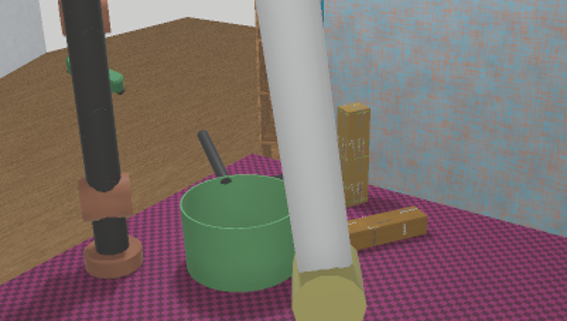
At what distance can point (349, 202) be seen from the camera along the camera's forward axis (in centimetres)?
136.7

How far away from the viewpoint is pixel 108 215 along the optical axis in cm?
112.3

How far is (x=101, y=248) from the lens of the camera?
45.39 inches

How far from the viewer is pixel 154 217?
53.16 inches

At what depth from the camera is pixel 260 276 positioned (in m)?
1.104

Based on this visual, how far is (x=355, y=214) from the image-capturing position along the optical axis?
4.404 ft

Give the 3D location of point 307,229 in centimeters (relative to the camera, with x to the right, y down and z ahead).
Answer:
(2.8, 8.1, 81.4)

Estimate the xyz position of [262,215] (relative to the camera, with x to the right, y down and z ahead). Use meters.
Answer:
(-0.038, 0.100, 1.266)

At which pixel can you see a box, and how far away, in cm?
(386,226), 122.4 cm

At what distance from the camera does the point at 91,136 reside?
1.070 metres

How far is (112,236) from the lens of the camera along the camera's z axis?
1.143m

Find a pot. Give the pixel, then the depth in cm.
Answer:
[236, 248], 107.6 cm
